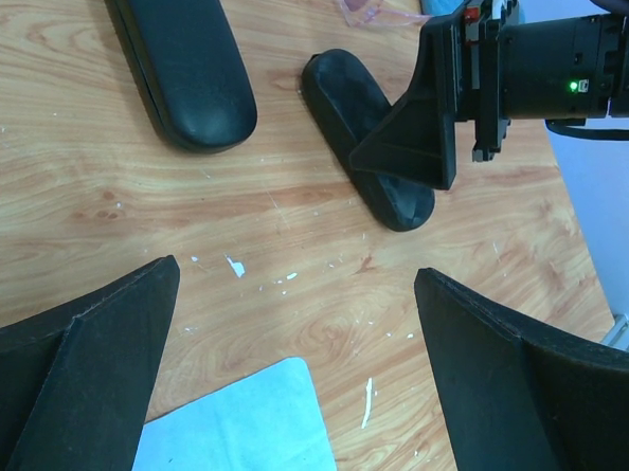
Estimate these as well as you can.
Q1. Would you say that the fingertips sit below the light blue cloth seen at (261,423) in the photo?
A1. no

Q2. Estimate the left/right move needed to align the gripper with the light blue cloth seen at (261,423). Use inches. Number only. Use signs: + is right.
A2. -0.8

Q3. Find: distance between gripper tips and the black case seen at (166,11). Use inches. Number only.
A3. 7.0

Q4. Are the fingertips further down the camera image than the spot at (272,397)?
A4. no

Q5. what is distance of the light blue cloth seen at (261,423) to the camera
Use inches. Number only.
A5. 9.4

